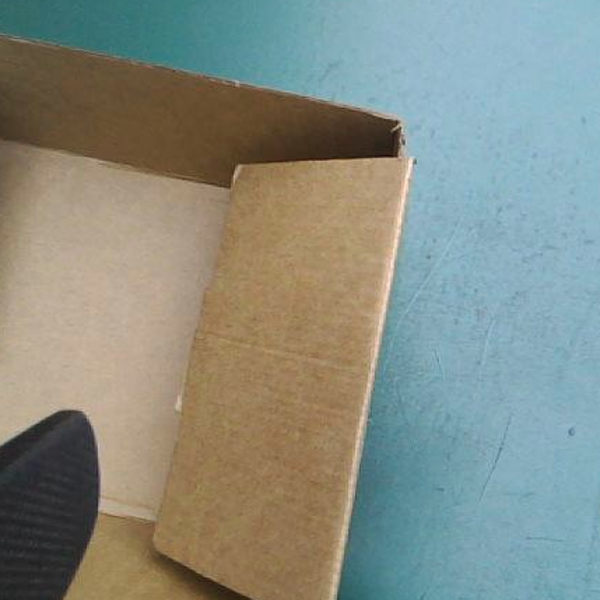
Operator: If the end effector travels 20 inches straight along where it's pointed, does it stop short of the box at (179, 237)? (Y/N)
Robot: N
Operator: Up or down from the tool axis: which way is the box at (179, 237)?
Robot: down
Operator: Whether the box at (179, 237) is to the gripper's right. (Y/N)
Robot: N
